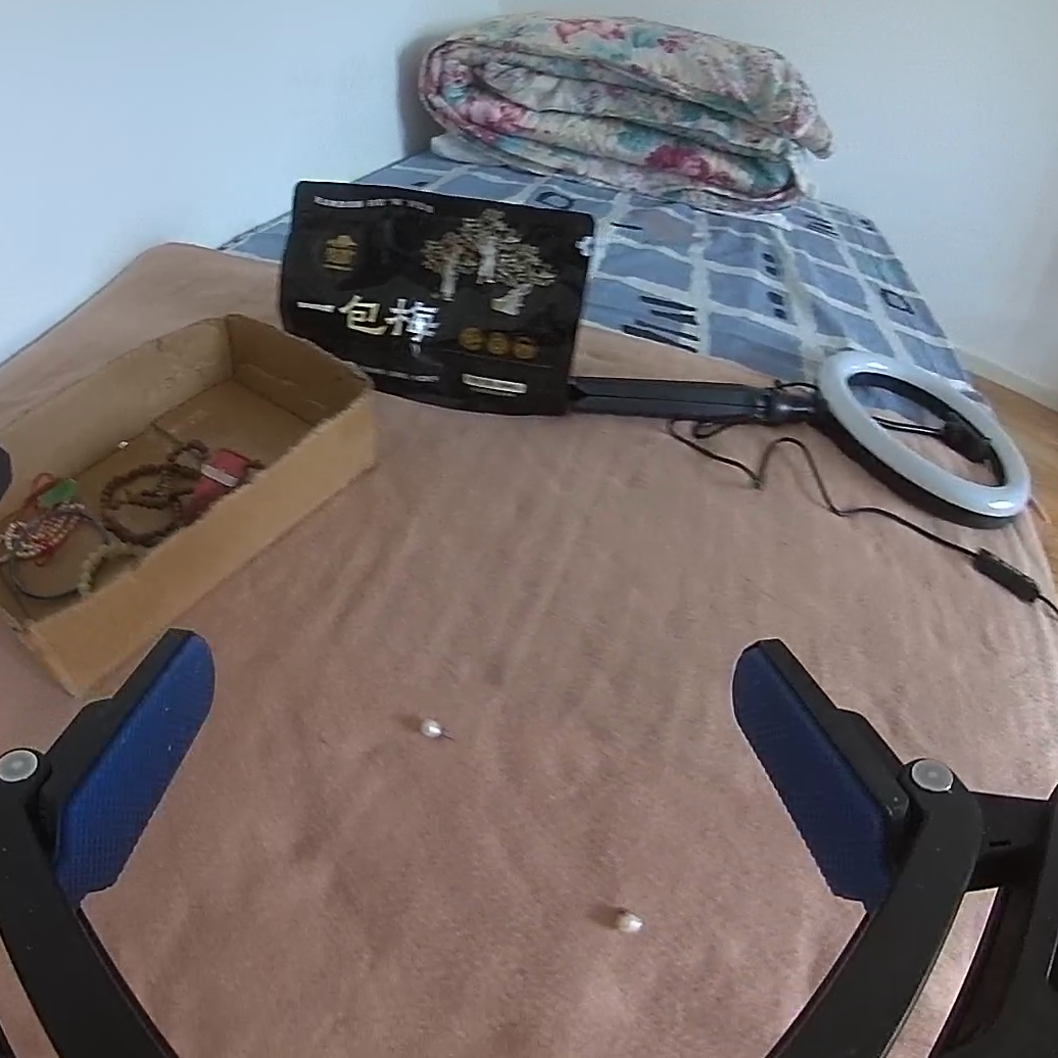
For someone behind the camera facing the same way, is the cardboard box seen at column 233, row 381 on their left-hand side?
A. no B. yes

B

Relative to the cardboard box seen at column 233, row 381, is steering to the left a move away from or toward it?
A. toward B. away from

A

